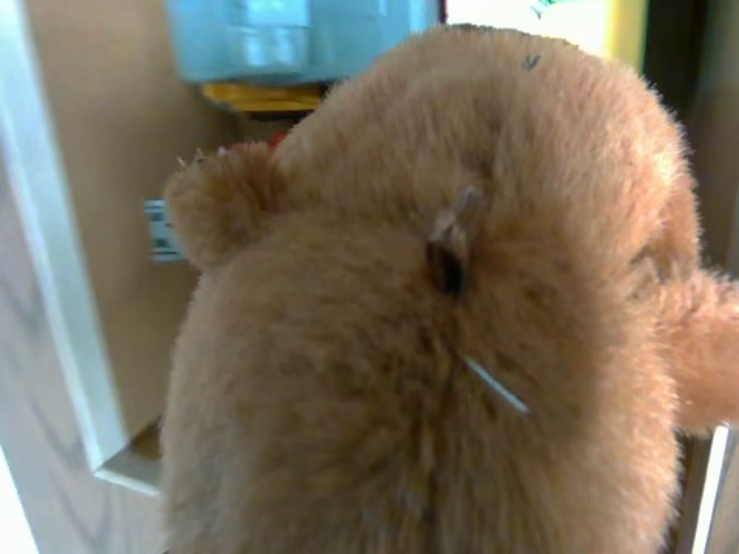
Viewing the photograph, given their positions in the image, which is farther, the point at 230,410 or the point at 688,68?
the point at 688,68

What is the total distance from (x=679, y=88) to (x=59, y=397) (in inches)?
16.49

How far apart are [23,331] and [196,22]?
32.0 centimetres

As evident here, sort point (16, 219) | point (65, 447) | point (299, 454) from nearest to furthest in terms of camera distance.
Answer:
point (299, 454) → point (16, 219) → point (65, 447)

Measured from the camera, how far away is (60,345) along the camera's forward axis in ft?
1.157

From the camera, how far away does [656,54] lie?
0.157m

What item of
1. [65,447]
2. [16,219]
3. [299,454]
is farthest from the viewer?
[65,447]

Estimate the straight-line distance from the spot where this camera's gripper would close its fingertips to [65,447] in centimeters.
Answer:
38.9

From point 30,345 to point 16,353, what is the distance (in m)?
0.021

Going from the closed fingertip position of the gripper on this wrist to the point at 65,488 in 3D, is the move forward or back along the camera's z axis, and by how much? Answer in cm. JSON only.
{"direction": "forward", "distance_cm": 31.3}

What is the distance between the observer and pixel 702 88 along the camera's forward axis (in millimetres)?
156

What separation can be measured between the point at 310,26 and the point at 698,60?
123 millimetres

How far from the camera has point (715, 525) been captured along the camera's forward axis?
7.66 inches

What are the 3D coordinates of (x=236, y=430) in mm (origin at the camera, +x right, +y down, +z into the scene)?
(-14, 16, 53)

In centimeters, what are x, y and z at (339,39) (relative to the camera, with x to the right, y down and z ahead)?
(-0.8, -6.4, 13.5)

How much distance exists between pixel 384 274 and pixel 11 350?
1.398 feet

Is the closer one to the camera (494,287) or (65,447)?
(494,287)

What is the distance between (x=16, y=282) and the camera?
1.159 feet

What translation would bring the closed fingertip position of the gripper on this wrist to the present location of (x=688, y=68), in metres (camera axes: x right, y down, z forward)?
(0.100, -0.102, 0.061)

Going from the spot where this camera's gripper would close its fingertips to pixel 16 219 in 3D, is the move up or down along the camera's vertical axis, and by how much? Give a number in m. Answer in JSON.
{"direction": "up", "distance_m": 0.071}

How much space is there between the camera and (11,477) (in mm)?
444

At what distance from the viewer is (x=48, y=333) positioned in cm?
35.4

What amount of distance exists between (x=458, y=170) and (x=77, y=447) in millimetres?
419

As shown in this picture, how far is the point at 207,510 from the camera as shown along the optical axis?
0.181 ft

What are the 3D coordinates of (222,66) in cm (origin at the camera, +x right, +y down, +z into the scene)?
(-4.1, -5.9, 14.3)

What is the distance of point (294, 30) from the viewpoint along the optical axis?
13.6 cm

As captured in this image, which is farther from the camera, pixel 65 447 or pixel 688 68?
pixel 65 447
